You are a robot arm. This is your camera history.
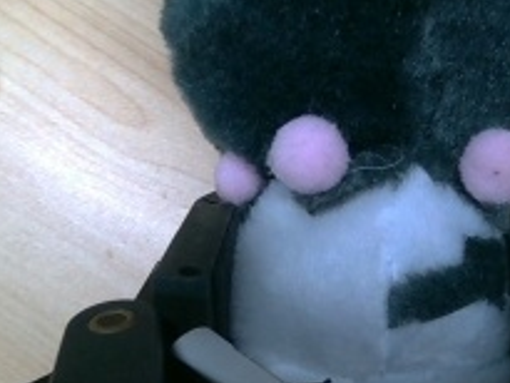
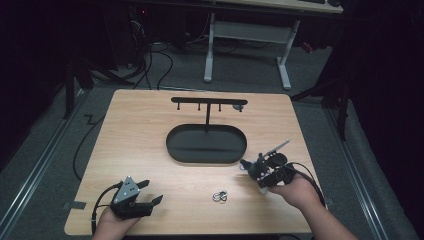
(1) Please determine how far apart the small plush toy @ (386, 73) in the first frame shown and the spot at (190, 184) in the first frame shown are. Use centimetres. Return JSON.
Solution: {"estimate_cm": 9.5}
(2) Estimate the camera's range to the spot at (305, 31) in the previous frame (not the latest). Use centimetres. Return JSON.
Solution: {"estimate_cm": 7.4}
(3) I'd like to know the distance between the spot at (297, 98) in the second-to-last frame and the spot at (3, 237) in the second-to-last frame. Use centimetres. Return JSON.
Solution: {"estimate_cm": 12.8}
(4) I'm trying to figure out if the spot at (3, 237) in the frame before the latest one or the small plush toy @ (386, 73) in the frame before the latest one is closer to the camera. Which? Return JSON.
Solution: {"estimate": "small plush toy @ (386, 73) in the frame before the latest one"}
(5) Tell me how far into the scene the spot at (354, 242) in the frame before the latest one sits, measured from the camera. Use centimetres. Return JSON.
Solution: {"estimate_cm": 7.7}
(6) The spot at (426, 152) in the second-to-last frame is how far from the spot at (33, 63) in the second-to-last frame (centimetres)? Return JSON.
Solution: {"estimate_cm": 13.2}
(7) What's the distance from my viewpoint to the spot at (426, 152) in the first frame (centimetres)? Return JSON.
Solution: {"estimate_cm": 7.6}
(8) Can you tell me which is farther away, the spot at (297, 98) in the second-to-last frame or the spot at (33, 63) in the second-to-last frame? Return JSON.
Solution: {"estimate": "spot at (33, 63) in the second-to-last frame"}
